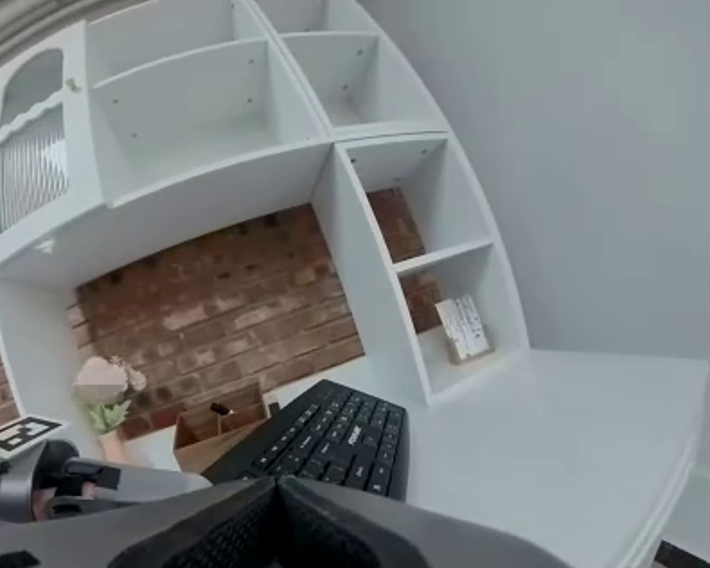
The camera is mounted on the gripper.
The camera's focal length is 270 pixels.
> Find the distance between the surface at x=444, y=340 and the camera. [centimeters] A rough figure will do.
Around 74 cm.
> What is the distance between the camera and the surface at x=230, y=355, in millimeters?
Around 650 mm.
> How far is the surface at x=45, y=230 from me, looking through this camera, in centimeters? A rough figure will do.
Around 28 cm.
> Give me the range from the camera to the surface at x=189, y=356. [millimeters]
Around 608 mm.
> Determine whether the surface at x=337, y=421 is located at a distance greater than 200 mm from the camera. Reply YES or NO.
YES.
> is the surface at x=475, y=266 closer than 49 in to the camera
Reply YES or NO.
YES.
